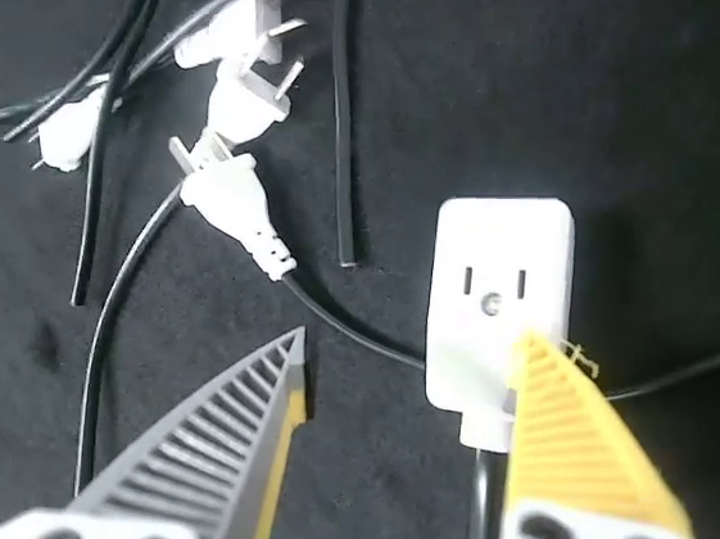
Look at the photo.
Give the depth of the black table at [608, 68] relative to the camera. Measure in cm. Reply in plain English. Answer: Looking through the camera, the black table at [608, 68] is about 14.8 centimeters away.
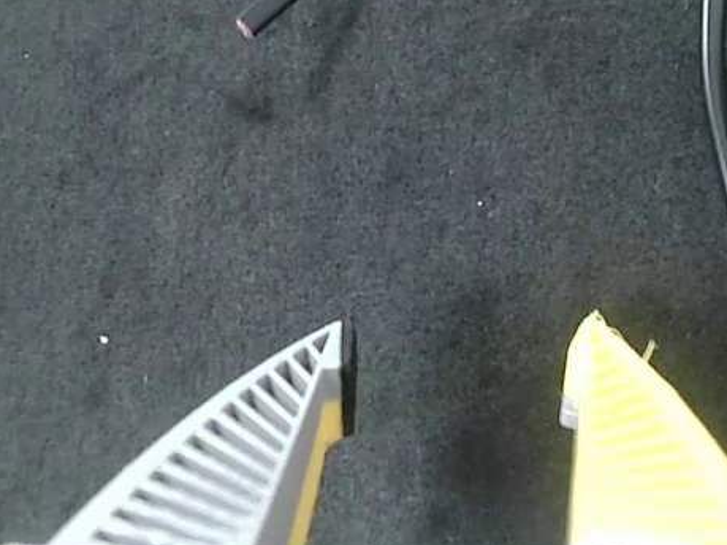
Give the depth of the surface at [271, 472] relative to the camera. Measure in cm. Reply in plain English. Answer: Looking through the camera, the surface at [271, 472] is about 9.2 centimeters away.
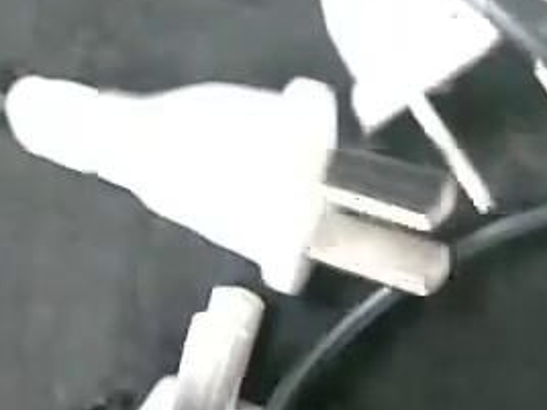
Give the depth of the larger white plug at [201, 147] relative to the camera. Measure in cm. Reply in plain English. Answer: Looking through the camera, the larger white plug at [201, 147] is about 10.7 centimeters away.
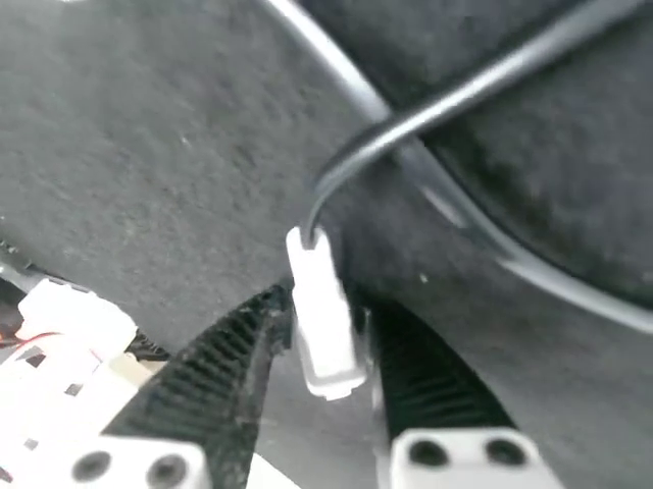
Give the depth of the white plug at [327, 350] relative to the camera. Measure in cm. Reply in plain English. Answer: Looking through the camera, the white plug at [327, 350] is about 11.0 centimeters away.
